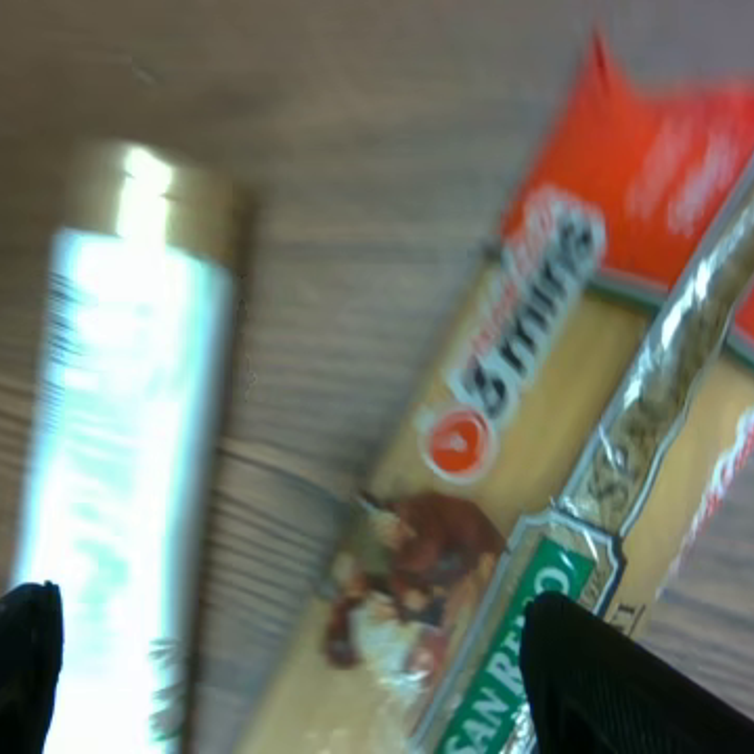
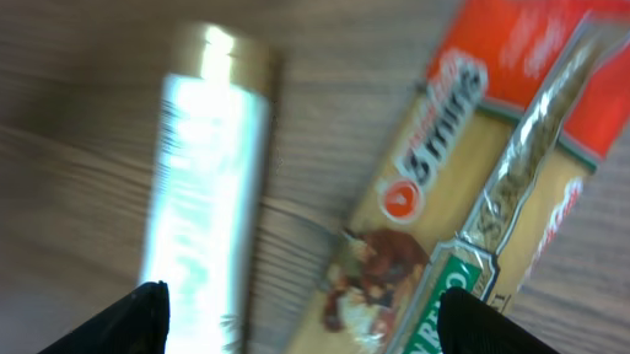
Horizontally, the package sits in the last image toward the right.
